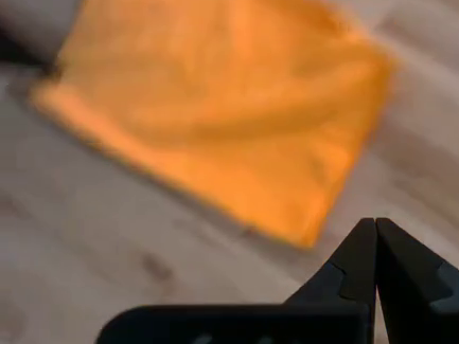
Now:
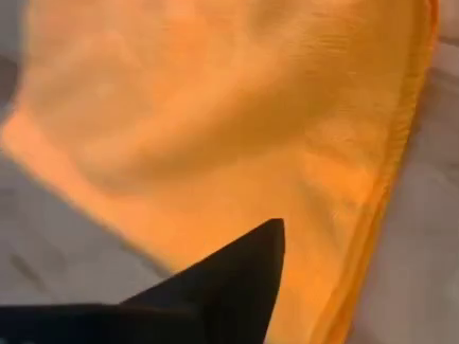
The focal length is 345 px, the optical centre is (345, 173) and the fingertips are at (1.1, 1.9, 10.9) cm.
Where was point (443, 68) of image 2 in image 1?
[388, 115]
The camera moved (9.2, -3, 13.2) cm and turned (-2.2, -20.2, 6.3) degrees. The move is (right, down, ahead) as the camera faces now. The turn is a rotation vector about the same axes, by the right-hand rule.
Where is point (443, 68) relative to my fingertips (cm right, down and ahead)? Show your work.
Same point in image 1: (388, 115)
Lens distortion: small
With the camera's turn undone = (388, 115) rotated by (2.2, 20.2, -6.3) degrees = (515, 82)
Parallax in x = 515 − 443 = 72 px
Pixels from centre = 515 − 345 = 170 px
Depth = (focal length × move right − pixels from centre × move ahead) ÷ parallax = (345 × 9.2 − 170 × 13.2) ÷ 72 = (3174 − 2244) ÷ 72 = 930 ÷ 72 = 12.9 cm
Right of the camera = (x − centre x) × depth ÷ focal length = (443 − 345) × 12.9 ÷ 345 = 3.7 cm
Down from the camera = (y − centre y) × depth ÷ focal length = (68 − 173) × 12.9 ÷ 345 = -3.9 cm
From the fingertips = (right, down, depth) − fingertips = (3.7, -3.9, 12.9) − (1.1, 1.9, 10.9) = (2.6, -5.8, 2.0) cm
If I closed now, would that point be between the fingertips? no
